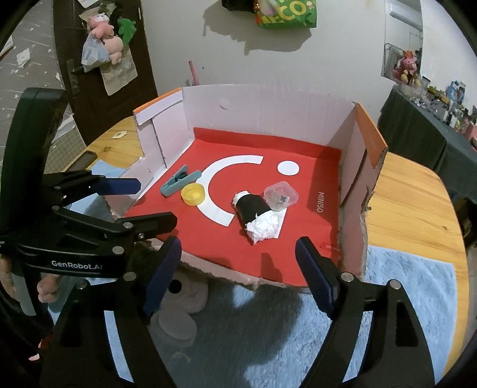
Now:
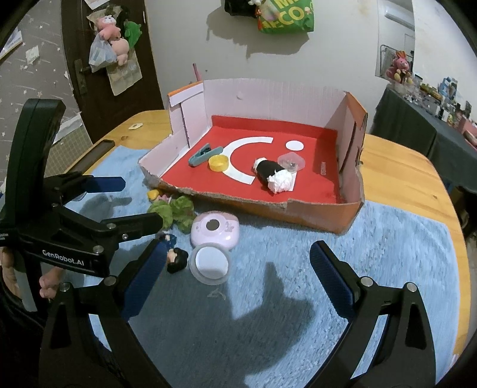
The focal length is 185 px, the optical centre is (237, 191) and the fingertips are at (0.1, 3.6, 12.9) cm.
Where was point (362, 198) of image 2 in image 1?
[361, 272]
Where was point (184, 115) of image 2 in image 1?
[157, 132]
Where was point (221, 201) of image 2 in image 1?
[185, 266]
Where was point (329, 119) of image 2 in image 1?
[333, 136]
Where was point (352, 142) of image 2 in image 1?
[360, 173]
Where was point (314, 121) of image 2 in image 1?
[314, 137]
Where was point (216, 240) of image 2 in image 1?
[179, 304]
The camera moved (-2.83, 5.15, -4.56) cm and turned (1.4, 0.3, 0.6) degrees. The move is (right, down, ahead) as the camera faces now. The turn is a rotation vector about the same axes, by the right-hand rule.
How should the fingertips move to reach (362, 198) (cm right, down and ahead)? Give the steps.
Match in image 1: (361, 272)
Lens distortion: too large to triangulate
Depth by eye ~ 14.2 cm
Right of the camera ~ 11.5 cm
Down from the camera ~ 0.7 cm
From the fingertips = (right, down, depth) - fingertips = (11.5, 0.7, 14.2) - (0.1, 3.6, 12.9) = (11.4, -2.9, 1.3) cm
Between the fingers? no
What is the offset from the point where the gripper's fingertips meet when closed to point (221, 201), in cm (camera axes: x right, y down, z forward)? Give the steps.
Match in image 1: (185, 266)
Lens distortion: small
Without the rotation = (185, 266) rotated by (-1.4, -0.3, -0.6) degrees = (184, 272)
Shift in y = 272 - 201 = 71 px
Pixels from centre = 272 - 191 = 81 px
Depth = (focal length * move down - pixels from centre * move ahead) / shift = (185 * 5.15 - 81 * (-4.56)) / 71 = (952.75 - (-369.36)) / 71 = 1322.11 / 71 = 18.6 cm
Right of the camera = (x - centre x) * depth / focal length = (221 - 237) * 18.6 / 185 = -1.6 cm
Down from the camera = (y - centre y) * depth / focal length = (201 - 191) * 18.6 / 185 = 1.0 cm
From the fingertips = (right, down, depth) - fingertips = (-1.6, 1.0, 18.6) - (0.1, 3.6, 12.9) = (-1.7, -2.6, 5.7) cm
Between the fingers? no
